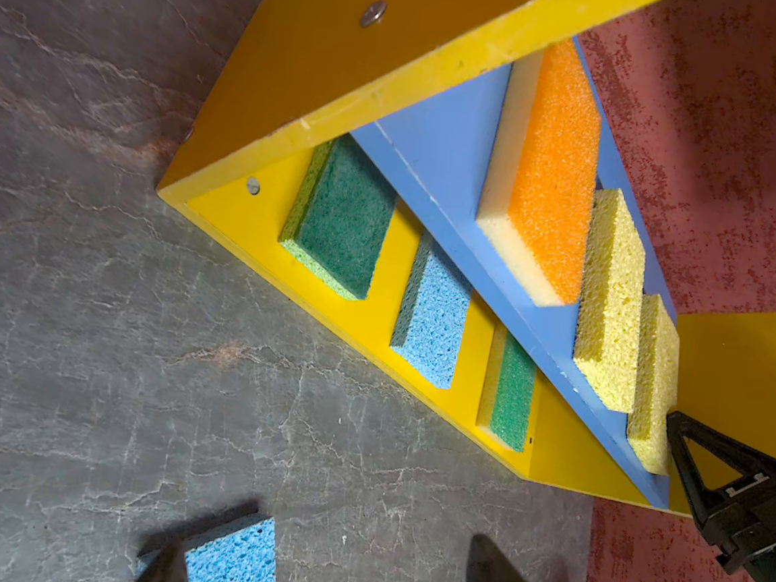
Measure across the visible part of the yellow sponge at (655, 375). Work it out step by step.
Actual size ≈ 12.7 cm
Edges: (645, 468), (664, 307)
Size in the image = √((664 − 645)² + (468 − 307)²) = 162 px
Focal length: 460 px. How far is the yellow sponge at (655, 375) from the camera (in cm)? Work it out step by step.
Distance from the camera = focal length × actual size / size in the image = 460 × 12.7 / 162 = 36.1 cm
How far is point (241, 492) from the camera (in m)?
0.275
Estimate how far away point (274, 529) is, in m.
0.291
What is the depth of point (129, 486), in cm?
22.9
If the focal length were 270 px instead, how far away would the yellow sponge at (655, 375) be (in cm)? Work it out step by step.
Distance from the camera = focal length × actual size / size in the image = 270 × 12.7 / 162 = 21.2 cm
